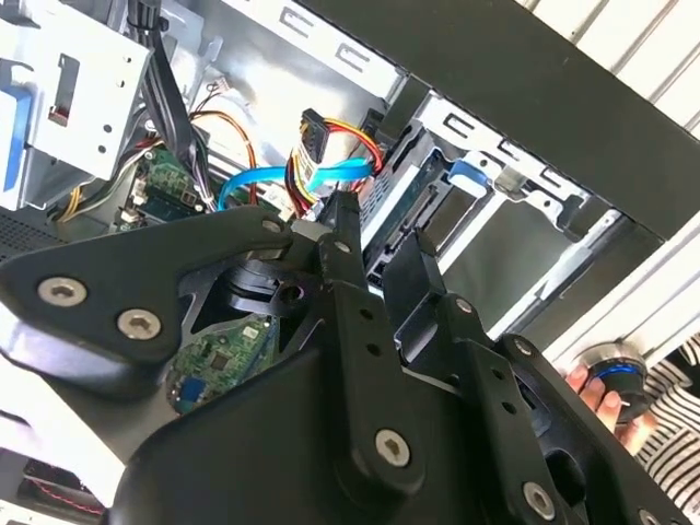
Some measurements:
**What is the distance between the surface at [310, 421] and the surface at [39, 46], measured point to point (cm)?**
17.7 cm

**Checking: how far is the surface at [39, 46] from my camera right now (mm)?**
160 mm

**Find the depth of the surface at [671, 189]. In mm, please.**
170 mm

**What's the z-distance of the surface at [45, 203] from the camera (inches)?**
8.2 in

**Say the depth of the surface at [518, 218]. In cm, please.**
27.8 cm

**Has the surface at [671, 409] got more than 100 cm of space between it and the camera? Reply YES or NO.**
NO

